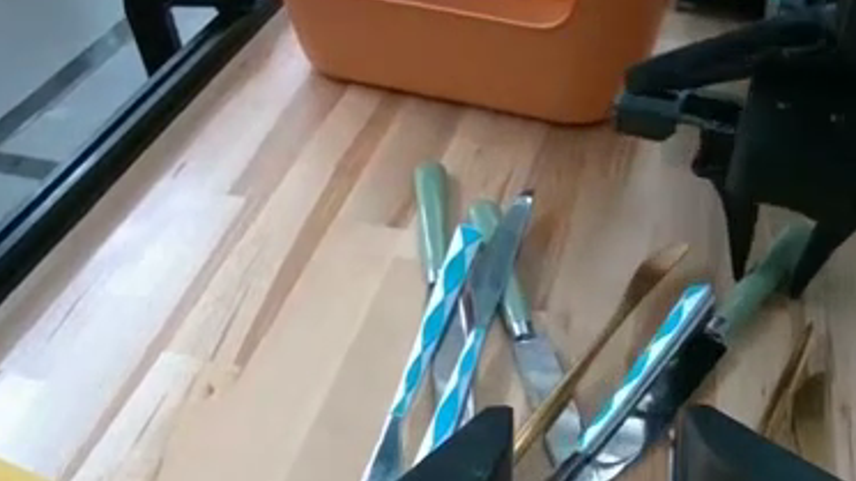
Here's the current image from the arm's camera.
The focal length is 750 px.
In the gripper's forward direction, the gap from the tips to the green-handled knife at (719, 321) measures 26.2 centimeters.
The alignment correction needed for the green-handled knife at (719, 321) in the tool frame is 8.2 centimeters to the right and 7.9 centimeters down.
